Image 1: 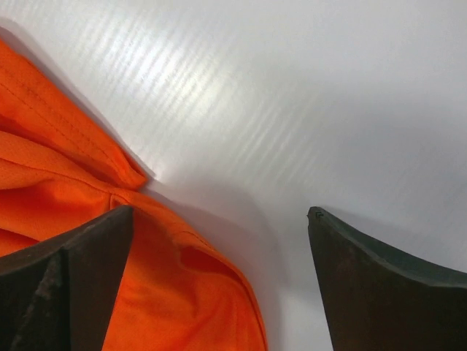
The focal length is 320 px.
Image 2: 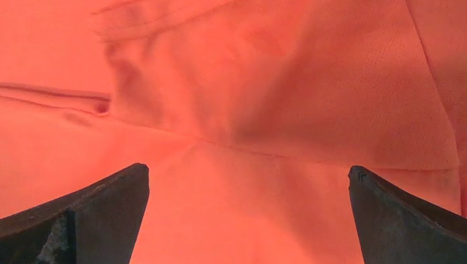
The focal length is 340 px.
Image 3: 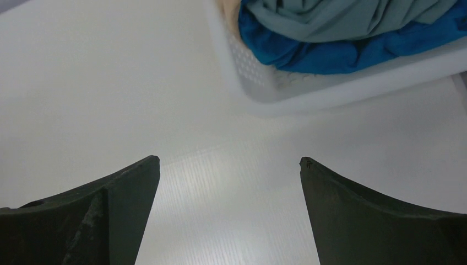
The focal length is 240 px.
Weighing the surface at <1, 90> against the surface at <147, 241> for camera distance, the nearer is the surface at <147, 241>.
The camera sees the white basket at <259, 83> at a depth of 245 millimeters.
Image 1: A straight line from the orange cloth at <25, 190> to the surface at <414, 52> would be 193 millimeters long.
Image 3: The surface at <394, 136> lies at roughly 281 millimeters from the camera.
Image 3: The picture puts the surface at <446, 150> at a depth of 270 millimeters.
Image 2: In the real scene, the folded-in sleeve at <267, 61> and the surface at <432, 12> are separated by 78 millimeters, point to point.
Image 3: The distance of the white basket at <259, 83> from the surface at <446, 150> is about 230 millimeters.
